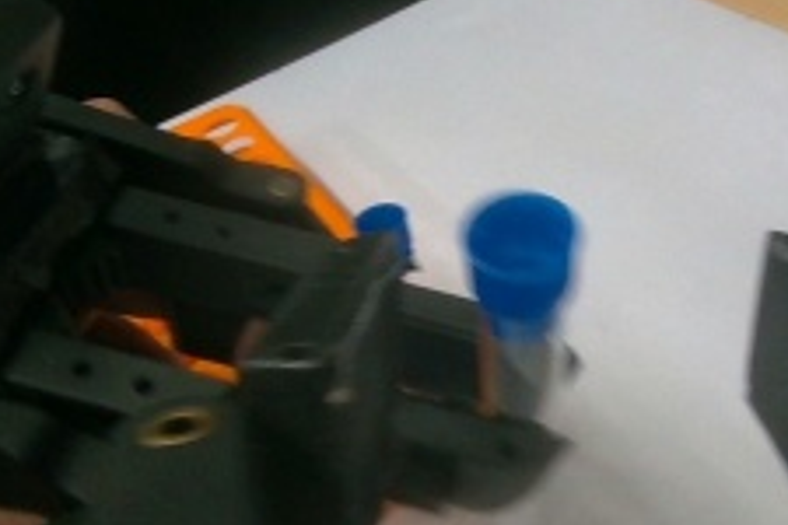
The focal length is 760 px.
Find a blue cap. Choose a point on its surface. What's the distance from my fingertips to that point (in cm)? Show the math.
Where the fingertips would meet: pixel (563, 295), depth ≈ 11.2 cm
Blue cap: pixel (523, 225), depth ≈ 10.7 cm
Forward = object depth − fingertip depth = 10.7 − 11.2 = -0.5 cm
Right of the fingertips ≈ -0.6 cm
Down from the fingertips ≈ -1.0 cm
Total distance = √(forward² + right² + down²) = √((-0.5)² + (-0.6)² + (-1.0)²) = 1.3 cm
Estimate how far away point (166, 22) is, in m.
0.76
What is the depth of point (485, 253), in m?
0.10
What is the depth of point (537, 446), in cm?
12.9
